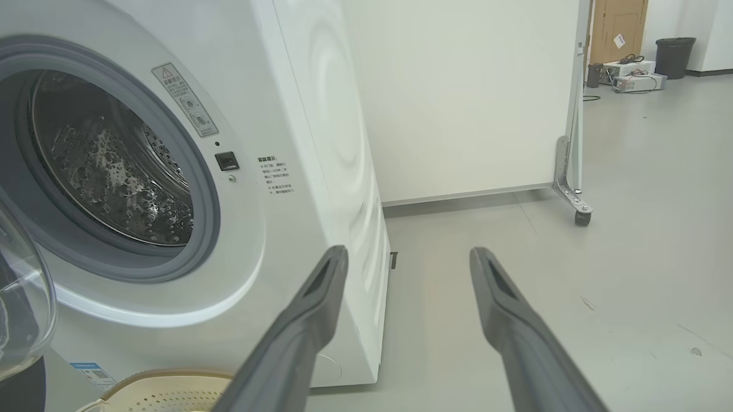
what depth is the small caster at
(Unit: millimeters) A rough figure will do.
936
Is the dark bin at pixel x=673, y=47's width under 150 mm? (yes/no)
no
Which of the machine at pixel x=131, y=73 and the basket is at the front, depth-wise?
machine
